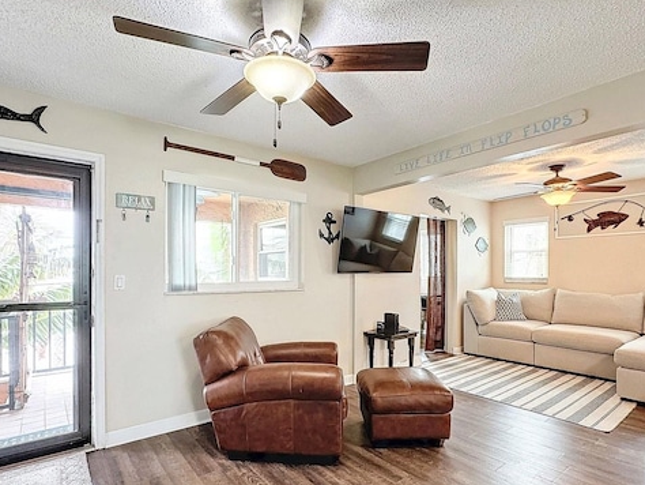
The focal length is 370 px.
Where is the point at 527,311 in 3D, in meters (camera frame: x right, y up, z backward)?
(3.18, -1.09, -5.71)

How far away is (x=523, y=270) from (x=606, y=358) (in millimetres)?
2076

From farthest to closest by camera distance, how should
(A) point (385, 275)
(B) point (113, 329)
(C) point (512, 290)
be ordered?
1. (C) point (512, 290)
2. (A) point (385, 275)
3. (B) point (113, 329)

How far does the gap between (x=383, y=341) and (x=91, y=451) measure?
3282mm

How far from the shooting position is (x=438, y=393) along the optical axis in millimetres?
2743

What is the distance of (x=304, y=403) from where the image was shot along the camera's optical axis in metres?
2.48

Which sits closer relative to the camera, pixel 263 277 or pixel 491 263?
pixel 263 277

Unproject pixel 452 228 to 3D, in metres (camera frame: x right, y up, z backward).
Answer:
(2.10, 0.21, -6.05)

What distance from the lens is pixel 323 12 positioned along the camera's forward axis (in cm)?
188

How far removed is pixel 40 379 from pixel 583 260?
665 centimetres

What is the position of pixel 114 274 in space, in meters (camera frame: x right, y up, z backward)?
(-1.64, -0.26, -2.96)

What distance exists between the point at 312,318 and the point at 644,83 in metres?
3.26

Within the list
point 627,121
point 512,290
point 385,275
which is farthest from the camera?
point 512,290

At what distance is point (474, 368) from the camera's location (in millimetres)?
5014

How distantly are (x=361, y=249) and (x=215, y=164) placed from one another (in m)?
1.84

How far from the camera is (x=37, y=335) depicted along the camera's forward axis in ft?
9.25

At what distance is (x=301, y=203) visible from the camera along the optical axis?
412cm

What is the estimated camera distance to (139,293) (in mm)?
3052

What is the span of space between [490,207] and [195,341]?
5.67 metres

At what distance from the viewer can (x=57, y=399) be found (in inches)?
117

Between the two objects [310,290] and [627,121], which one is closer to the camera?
[627,121]

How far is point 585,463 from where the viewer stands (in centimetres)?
250
